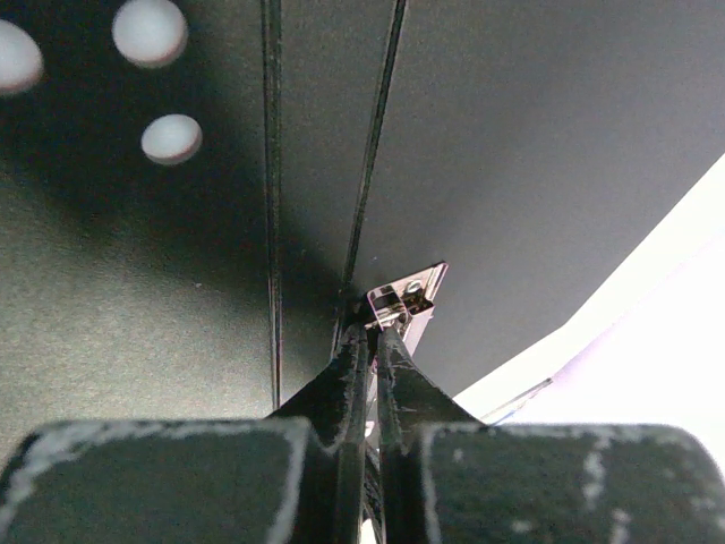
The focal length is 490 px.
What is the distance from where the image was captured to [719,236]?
1.759 feet

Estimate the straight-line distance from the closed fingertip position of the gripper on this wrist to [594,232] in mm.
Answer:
134

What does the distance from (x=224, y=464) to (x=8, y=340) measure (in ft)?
0.203

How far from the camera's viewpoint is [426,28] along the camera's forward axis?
0.074m

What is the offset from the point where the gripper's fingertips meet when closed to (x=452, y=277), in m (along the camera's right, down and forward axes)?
(0.026, -0.018, 0.010)

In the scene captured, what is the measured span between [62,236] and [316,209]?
1.65 inches

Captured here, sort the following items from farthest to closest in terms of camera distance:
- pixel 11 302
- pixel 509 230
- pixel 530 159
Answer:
pixel 509 230 > pixel 530 159 > pixel 11 302

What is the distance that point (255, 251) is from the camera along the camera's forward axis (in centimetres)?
9.2

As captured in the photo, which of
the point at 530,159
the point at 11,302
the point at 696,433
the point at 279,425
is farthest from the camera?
the point at 696,433

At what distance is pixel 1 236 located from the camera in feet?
0.202

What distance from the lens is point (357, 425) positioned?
0.075 meters

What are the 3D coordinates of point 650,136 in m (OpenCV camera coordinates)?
(0.103, -0.048, 0.170)

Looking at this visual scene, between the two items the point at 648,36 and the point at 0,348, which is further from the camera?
the point at 648,36

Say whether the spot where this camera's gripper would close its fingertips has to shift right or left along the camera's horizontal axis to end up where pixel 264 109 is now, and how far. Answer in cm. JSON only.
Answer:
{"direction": "left", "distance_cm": 1.7}

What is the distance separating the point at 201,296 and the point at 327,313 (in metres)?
0.043

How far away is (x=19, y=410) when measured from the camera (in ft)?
0.293

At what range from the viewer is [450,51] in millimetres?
81

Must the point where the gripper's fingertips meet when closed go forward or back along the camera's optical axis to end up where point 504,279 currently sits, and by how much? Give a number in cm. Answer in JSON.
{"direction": "forward", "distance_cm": 4.6}

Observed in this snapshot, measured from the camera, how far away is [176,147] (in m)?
0.066

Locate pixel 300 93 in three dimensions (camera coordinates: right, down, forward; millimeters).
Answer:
(-9, -26, 70)

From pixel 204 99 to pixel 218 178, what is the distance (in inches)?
0.55

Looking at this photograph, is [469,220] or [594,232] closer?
[469,220]

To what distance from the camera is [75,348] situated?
8.5 cm

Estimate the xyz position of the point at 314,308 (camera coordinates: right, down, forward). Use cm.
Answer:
(-1.2, 0.9, 12.3)

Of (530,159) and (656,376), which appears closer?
(530,159)

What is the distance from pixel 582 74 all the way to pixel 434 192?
45 millimetres

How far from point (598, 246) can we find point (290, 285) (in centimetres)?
19.5
